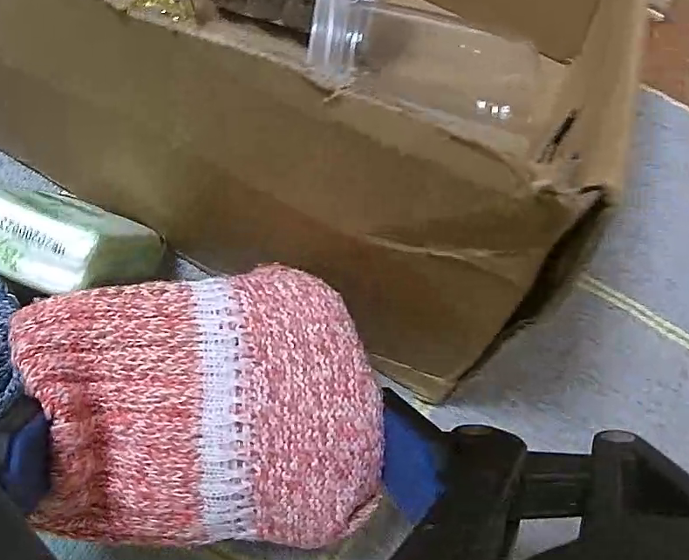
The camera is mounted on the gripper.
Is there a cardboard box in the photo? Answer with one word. Yes
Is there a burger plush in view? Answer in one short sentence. No, there is no burger plush in view.
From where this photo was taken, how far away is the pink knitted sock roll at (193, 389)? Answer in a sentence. The camera is 0.118m from the pink knitted sock roll at (193, 389).
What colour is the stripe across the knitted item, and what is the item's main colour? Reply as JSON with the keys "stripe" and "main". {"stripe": "white", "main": "pink"}
